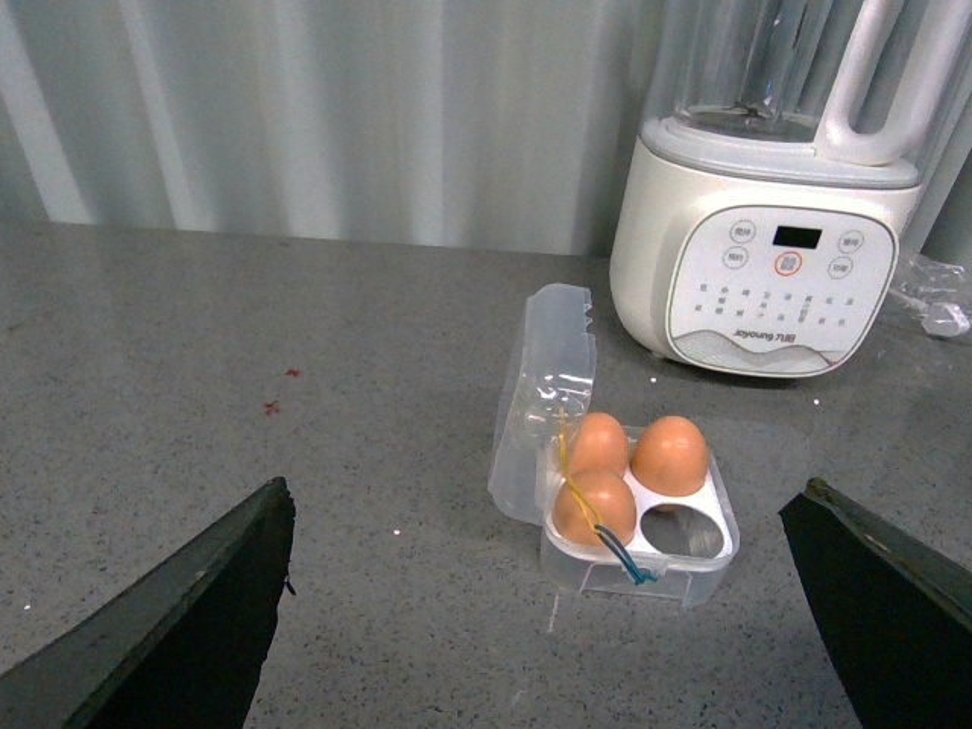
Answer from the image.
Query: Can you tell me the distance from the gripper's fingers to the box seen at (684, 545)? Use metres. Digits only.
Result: 0.243
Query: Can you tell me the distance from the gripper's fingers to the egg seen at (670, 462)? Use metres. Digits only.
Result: 0.239
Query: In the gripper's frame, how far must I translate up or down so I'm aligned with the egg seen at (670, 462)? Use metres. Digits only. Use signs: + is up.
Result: -0.132
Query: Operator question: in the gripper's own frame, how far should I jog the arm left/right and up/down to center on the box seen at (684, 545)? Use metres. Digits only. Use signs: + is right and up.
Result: (0.095, -0.166)
